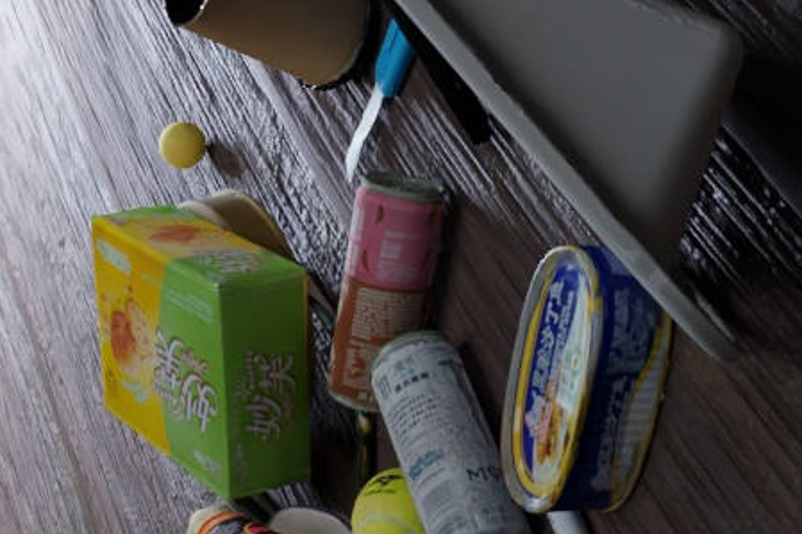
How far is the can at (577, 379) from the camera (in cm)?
86.0
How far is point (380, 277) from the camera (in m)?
1.02
